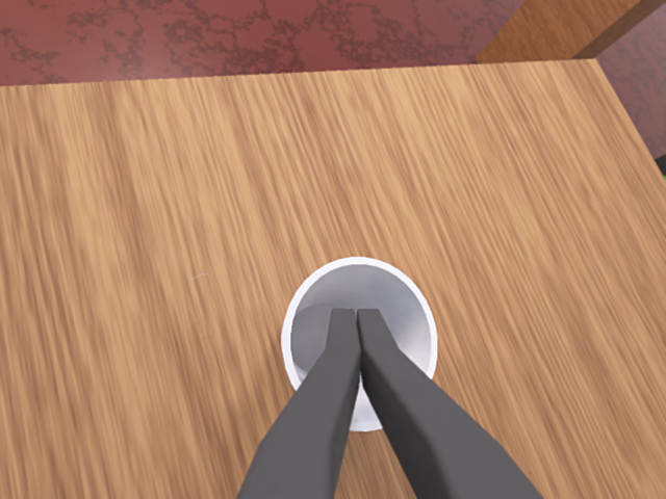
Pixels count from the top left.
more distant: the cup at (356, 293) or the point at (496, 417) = point at (496, 417)
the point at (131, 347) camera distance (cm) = 17.0
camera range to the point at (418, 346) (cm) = 14.4
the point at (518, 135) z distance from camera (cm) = 31.9
